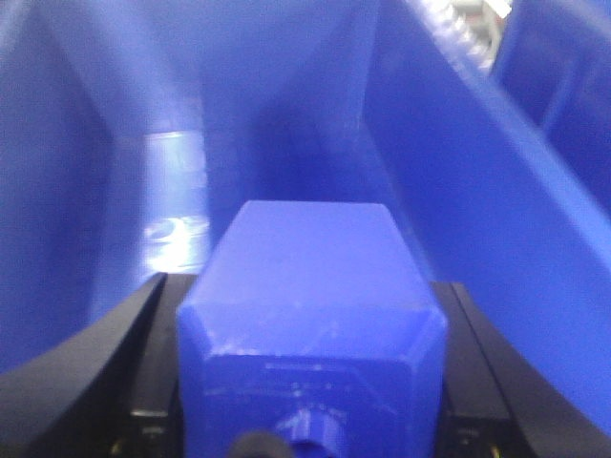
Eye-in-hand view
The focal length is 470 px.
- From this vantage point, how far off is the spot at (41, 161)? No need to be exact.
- 0.38 meters
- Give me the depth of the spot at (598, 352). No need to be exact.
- 0.23 meters
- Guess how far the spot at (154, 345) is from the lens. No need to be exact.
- 0.09 meters
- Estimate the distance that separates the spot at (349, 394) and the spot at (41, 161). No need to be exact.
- 0.38 meters
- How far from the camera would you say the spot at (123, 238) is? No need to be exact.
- 0.43 meters
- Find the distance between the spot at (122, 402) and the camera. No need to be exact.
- 0.08 meters
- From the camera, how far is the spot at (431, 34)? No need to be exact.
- 0.36 meters
